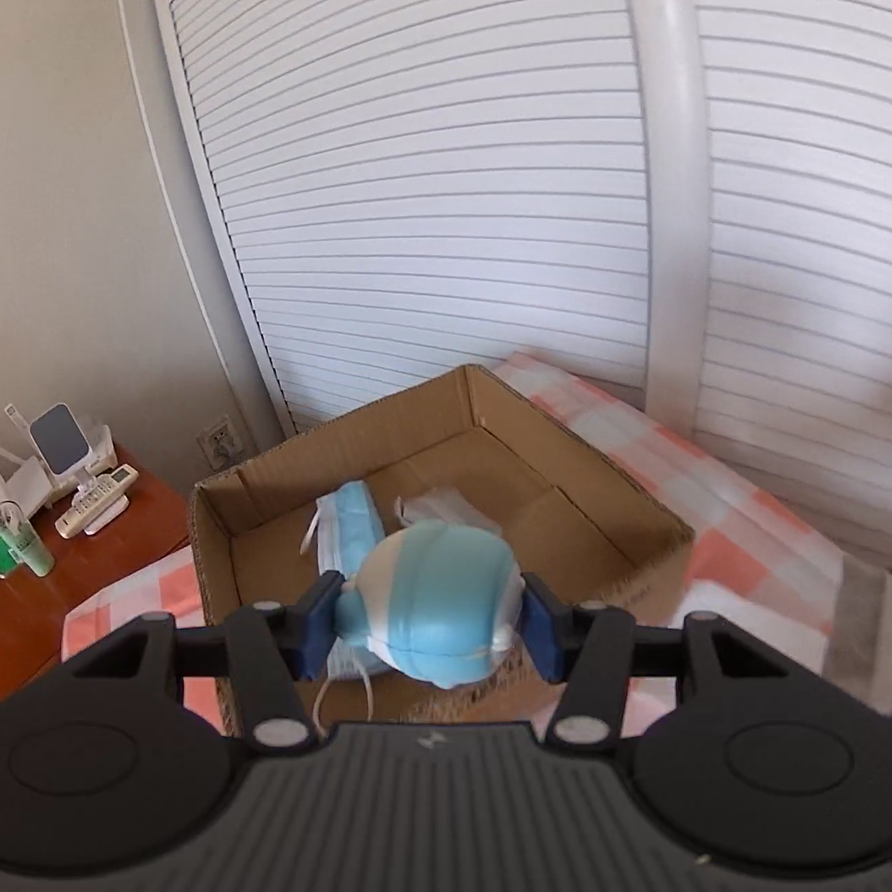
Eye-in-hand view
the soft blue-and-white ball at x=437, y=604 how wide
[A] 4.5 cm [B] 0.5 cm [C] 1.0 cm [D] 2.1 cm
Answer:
[A] 4.5 cm
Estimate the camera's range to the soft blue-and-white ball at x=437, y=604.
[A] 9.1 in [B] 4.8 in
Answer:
[B] 4.8 in
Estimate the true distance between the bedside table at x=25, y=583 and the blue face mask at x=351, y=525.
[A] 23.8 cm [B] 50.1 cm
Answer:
[B] 50.1 cm
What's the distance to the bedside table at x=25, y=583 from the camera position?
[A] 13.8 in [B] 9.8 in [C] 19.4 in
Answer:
[C] 19.4 in
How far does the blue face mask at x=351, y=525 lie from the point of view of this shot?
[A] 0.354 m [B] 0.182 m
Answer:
[A] 0.354 m
